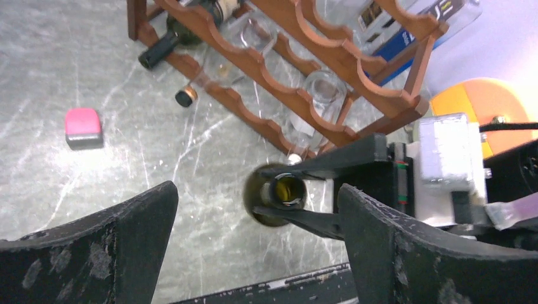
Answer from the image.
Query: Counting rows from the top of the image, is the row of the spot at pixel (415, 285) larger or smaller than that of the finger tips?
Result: Larger
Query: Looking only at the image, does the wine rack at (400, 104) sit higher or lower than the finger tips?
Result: Higher
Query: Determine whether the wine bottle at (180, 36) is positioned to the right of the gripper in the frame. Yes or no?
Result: No
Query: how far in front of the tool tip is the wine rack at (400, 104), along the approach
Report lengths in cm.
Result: 18.5 cm
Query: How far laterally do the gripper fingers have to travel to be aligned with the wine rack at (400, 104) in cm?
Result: 17.0 cm right
